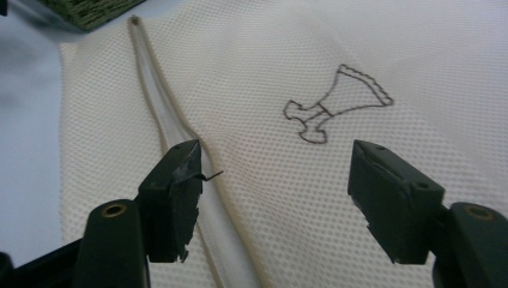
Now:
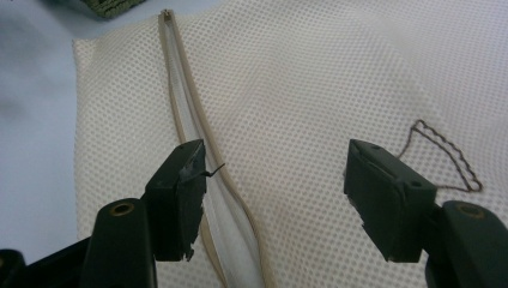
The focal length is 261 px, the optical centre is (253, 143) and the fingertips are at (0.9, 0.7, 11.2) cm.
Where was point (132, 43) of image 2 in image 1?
[107, 43]
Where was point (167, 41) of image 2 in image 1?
[135, 38]
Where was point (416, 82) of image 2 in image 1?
[349, 52]
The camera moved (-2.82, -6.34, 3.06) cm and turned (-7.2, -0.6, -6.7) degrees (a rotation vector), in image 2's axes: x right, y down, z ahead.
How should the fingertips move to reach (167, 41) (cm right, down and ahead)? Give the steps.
In image 1: (135, 38)
Lens distortion: small
Corrected for the turn = (135, 38) rotated by (7.2, 0.6, 6.7) degrees = (147, -16)
Parallax in y = -16 − 41 = -57 px
Pixels from centre = -16 − 143 = -159 px
Depth = (focal length × move down − pixels from centre × move ahead) / parallax = (261 × (-6.34) − (-159) × 3.06) / (-57) = (-1654.74 − (-486.54)) / (-57) = -1168.2 / (-57) = 20.5 cm
Right of the camera = (x − centre x) × depth / focal length = (167 − 253) × 20.5 / 261 = -6.8 cm
Down from the camera = (y − centre y) × depth / focal length = (41 − 143) × 20.5 / 261 = -8.0 cm
Offset = (right, down, depth) − fingertips = (-6.8, -8.0, 20.5) − (0.9, 0.7, 11.2) = (-7.7, -8.7, 9.3) cm
Is that point where the fingertips would close? no
